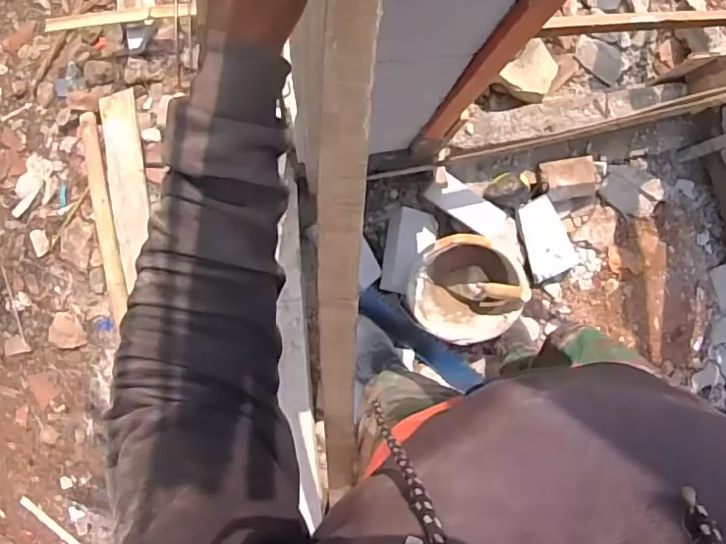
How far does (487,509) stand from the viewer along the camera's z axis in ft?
0.901

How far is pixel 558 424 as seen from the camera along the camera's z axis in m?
0.349

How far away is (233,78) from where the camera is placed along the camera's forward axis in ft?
1.066

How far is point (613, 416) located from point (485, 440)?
80mm

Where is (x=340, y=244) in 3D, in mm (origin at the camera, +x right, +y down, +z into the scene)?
(-14, -17, 372)

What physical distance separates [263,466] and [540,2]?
20.47 inches

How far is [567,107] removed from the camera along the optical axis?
1.426 m

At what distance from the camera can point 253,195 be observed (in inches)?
14.01

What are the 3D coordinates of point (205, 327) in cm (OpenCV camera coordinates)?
(-9.6, 3.6, 36.1)

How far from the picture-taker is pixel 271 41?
320 mm

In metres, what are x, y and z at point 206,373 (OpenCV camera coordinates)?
(-0.098, 0.065, 0.366)

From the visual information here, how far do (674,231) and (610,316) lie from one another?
0.316m

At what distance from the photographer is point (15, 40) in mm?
1661

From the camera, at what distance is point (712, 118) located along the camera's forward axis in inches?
59.48

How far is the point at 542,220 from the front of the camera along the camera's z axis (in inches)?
59.46
